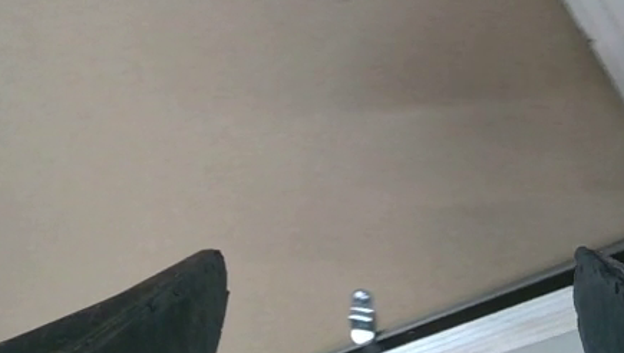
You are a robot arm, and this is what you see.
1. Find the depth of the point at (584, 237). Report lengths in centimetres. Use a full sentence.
The z-distance from the camera to the point at (584, 237) is 18.1 cm.
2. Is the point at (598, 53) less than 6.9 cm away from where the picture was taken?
No
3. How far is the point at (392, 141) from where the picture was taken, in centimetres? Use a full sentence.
The estimated depth of the point at (392, 141) from the camera is 19.2 cm.
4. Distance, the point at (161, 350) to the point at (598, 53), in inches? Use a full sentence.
The point at (161, 350) and the point at (598, 53) sit about 4.9 in from each other.
